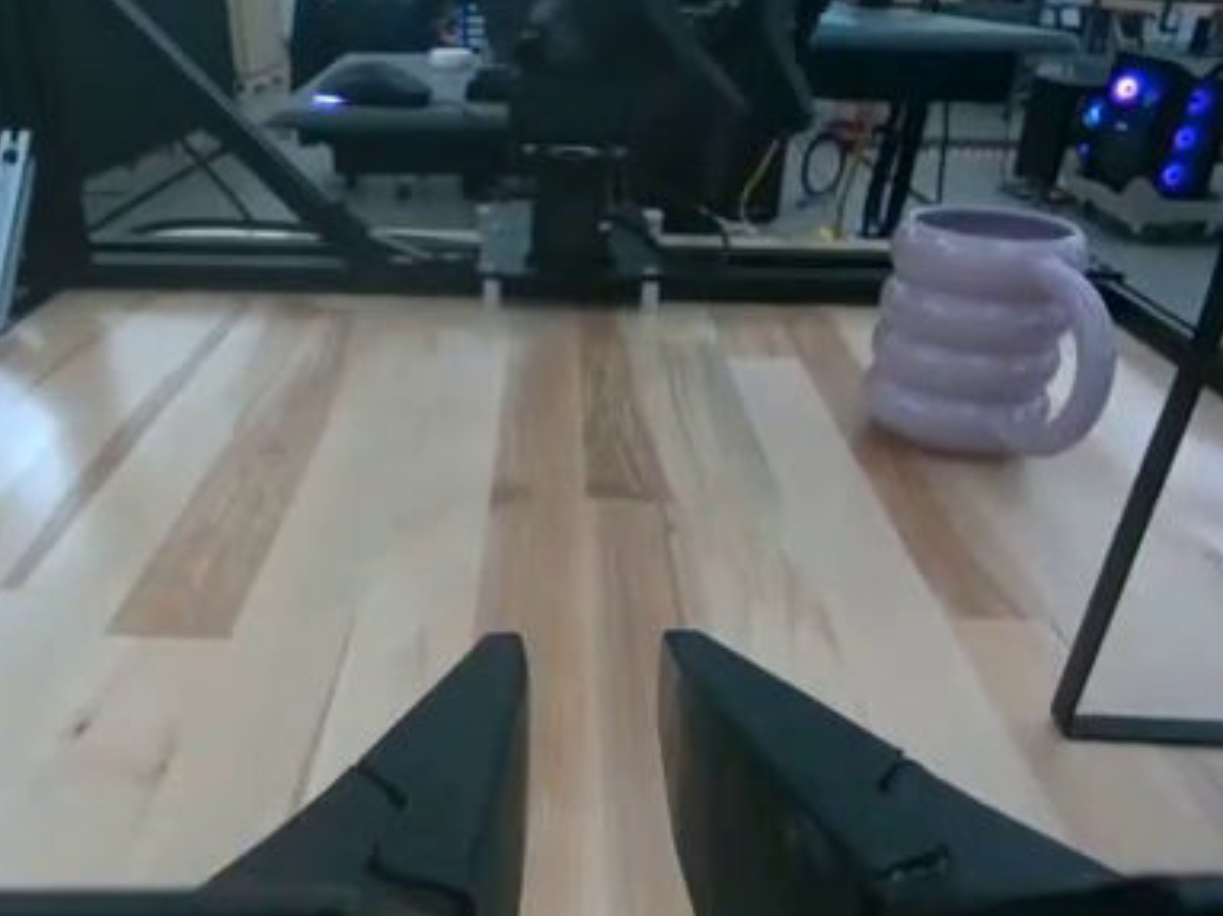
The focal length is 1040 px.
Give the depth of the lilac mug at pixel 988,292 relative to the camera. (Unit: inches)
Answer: Looks like 18.2 in.
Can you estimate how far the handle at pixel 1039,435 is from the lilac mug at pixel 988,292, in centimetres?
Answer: They're about 6.8 cm apart.
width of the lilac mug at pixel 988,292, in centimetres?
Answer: Around 10.4 cm, I'd say.
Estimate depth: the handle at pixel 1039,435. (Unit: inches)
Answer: 18.2 in, roughly.
